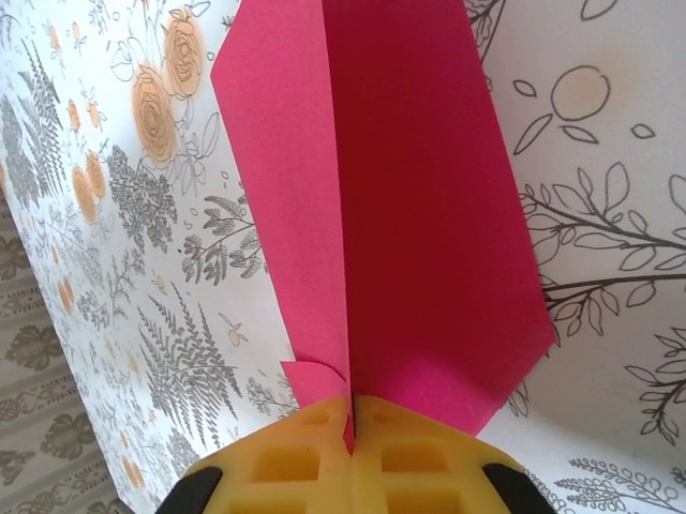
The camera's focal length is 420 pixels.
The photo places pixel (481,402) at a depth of 0.100 meters.
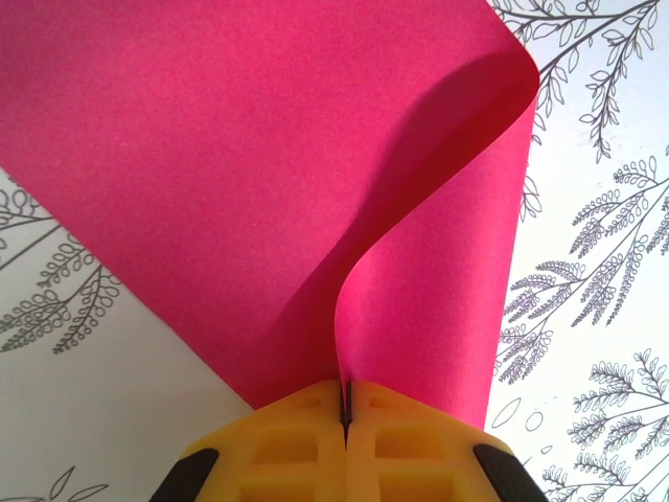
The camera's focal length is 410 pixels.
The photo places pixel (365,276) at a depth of 0.092 meters.
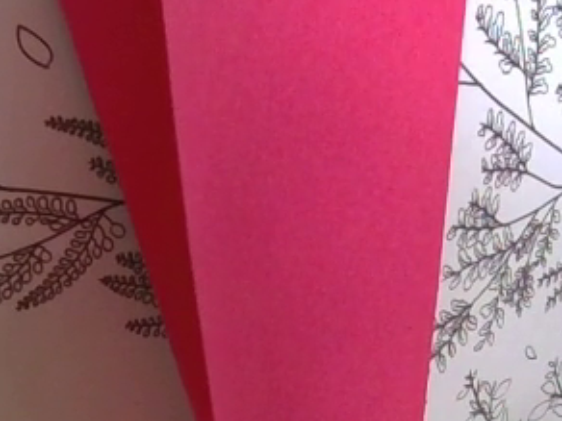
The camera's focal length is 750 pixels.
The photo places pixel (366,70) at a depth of 0.122 meters.
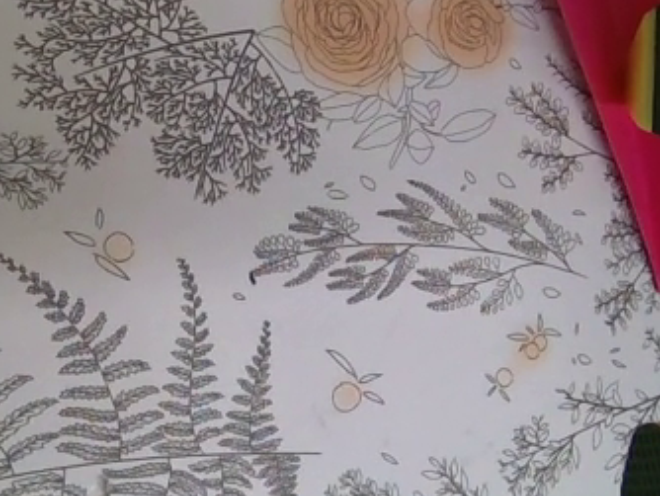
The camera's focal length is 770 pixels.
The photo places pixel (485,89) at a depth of 0.237 meters.
